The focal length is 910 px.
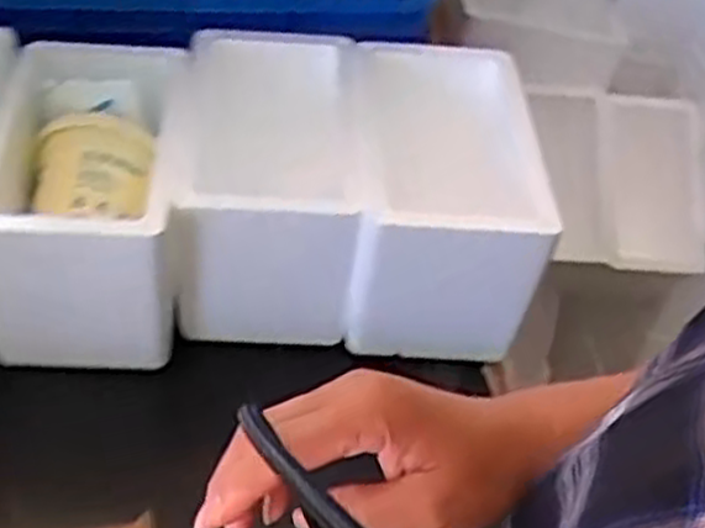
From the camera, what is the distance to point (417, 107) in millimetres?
827

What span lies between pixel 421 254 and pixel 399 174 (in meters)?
0.12

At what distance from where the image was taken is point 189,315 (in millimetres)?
732

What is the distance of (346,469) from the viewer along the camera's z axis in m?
0.38

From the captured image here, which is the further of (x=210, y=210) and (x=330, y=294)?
(x=330, y=294)

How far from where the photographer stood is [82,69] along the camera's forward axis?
785mm

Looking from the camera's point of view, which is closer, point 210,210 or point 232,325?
point 210,210

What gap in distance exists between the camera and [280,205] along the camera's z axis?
0.69 metres

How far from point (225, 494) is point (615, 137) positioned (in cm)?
94.3

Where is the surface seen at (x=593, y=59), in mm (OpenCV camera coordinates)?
(302, -257, 1204)

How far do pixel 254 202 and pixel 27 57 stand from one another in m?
0.25

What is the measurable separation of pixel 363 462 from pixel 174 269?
339 millimetres

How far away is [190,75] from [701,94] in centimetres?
62.6

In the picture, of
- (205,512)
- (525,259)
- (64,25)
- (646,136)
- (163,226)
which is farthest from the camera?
(646,136)

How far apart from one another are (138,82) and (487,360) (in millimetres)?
384

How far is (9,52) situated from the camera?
0.75m

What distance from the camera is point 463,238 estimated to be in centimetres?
68.6

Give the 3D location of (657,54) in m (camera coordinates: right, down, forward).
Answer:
(0.386, -0.265, 1.220)

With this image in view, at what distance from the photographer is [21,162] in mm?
751

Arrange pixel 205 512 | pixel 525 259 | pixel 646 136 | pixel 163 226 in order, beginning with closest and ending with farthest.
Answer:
pixel 205 512, pixel 163 226, pixel 525 259, pixel 646 136

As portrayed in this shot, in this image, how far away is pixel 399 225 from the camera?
66.3 cm

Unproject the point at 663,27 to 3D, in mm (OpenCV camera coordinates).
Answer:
(389, -296, 1209)

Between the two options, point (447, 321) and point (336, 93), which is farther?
point (336, 93)
